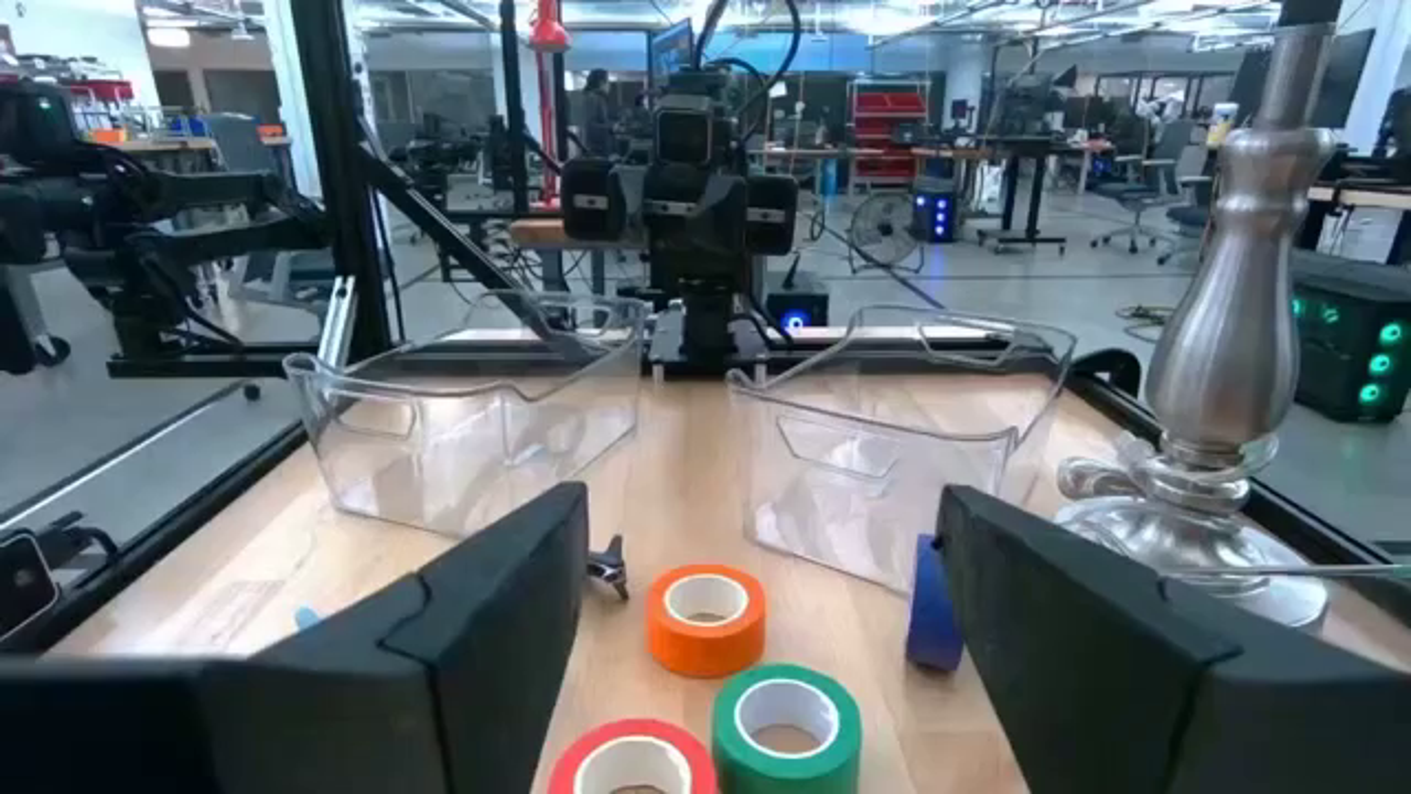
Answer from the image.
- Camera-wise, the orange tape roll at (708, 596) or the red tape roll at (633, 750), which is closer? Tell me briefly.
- The red tape roll is nearer.
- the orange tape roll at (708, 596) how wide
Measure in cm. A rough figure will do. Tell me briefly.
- Approximately 6 centimetres.
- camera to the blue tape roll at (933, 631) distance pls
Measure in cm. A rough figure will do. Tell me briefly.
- 33 centimetres or so.
